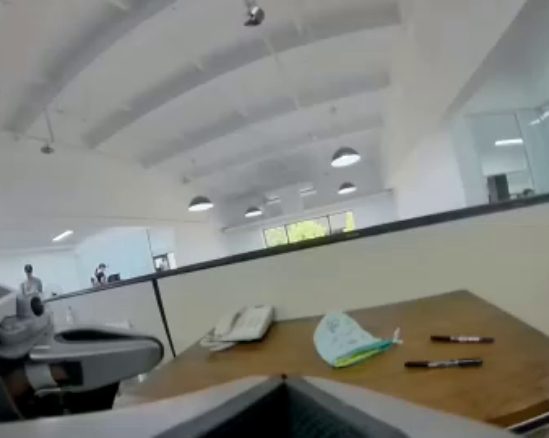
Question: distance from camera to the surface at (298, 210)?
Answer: 5.61 m

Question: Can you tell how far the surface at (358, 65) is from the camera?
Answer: 3.65 m

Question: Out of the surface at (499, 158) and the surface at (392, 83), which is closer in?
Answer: the surface at (499, 158)

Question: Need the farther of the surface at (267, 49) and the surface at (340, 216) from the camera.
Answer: the surface at (340, 216)

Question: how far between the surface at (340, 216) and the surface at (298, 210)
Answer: 0.97 m

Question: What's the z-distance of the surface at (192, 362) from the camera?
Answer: 0.65 m

